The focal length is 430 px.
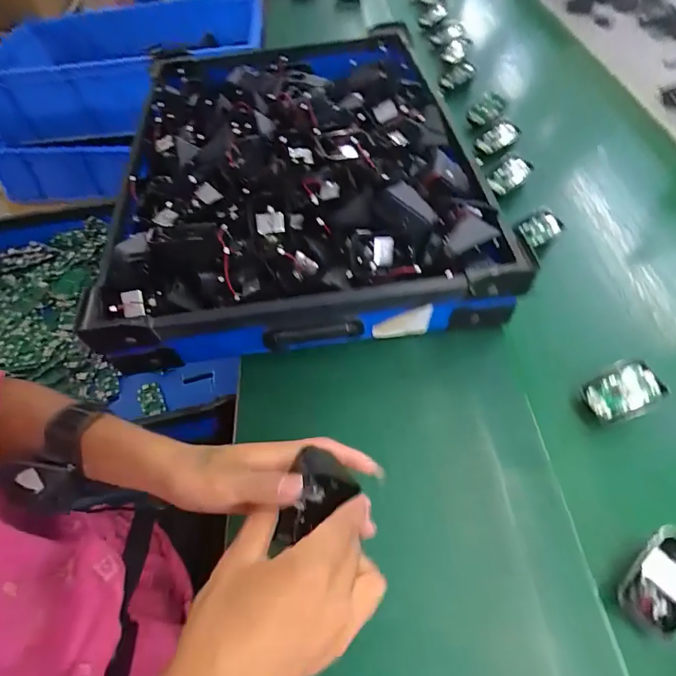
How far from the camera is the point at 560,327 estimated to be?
24.61 inches

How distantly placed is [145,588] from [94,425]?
209 millimetres

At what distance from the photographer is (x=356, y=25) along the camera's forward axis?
109.9 cm

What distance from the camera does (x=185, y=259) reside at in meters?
0.447

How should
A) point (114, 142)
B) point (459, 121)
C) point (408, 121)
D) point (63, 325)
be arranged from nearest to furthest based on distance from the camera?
1. point (408, 121)
2. point (63, 325)
3. point (459, 121)
4. point (114, 142)

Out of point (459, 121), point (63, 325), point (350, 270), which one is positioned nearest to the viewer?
point (350, 270)

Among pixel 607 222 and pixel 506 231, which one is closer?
pixel 506 231

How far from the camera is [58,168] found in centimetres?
111.6

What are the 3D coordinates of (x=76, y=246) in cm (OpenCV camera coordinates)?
(-46.6, -16.4, 76.1)

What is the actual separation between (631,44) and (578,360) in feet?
3.430

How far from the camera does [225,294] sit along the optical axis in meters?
0.454

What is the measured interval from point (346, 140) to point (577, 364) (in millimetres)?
463

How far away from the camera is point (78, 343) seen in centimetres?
67.2

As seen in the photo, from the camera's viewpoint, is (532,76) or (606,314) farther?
(532,76)

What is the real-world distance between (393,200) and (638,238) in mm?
581

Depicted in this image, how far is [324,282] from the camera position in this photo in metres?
0.431

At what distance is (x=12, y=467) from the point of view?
333 millimetres

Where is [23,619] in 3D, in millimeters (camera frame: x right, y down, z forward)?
(-201, 180, 273)

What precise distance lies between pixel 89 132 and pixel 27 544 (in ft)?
4.026

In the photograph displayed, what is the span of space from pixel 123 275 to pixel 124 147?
84.7cm

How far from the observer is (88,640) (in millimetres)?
343

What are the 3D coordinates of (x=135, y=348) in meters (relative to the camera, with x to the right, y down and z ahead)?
(-0.204, 0.010, 0.431)

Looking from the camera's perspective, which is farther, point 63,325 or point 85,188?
point 85,188
